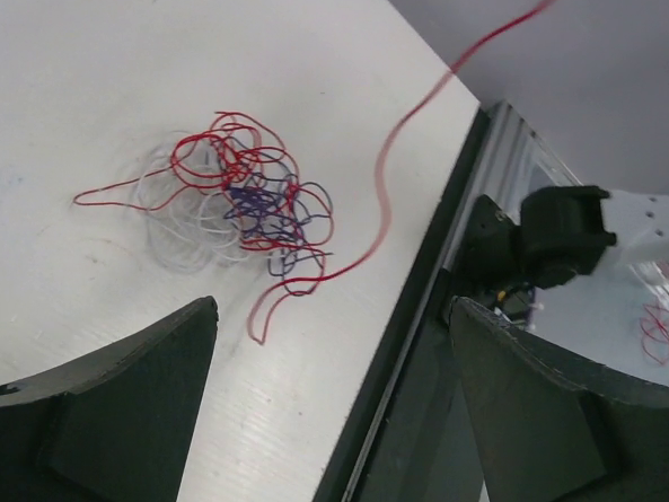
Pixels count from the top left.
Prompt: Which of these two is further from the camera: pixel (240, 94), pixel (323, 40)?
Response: pixel (323, 40)

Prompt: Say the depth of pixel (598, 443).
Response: 6.6 cm

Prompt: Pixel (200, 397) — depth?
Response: 13.2 cm

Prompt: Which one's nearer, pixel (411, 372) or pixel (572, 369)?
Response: pixel (572, 369)

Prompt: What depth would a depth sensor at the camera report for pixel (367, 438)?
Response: 37.8 cm

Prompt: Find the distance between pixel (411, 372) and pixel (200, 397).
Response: 31.8 cm

